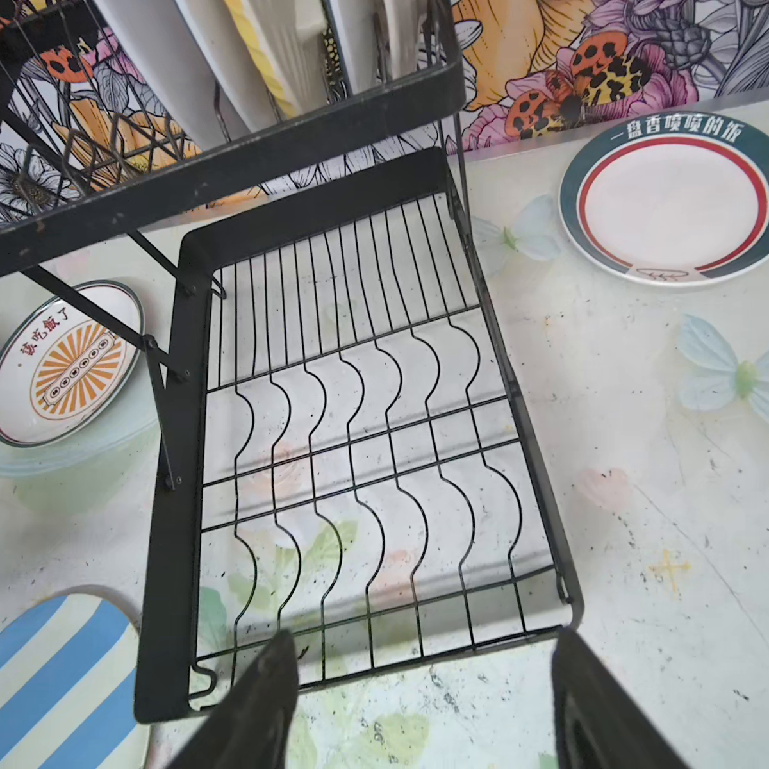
Query: Horizontal alignment with the dish rack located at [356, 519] requires moving which way, left or right?
Result: left
Query: Figure out whether the striped plate located at [40, 709] lies left or right of the hand.
Result: left
Query: Looking down the gripper's axis, how far ahead of the tips is the dish rack? Give it in cm.
Result: 21.6
Query: Distance of the striped plate located at [40, 709] from the lens? Give it in cm.
Result: 35.6
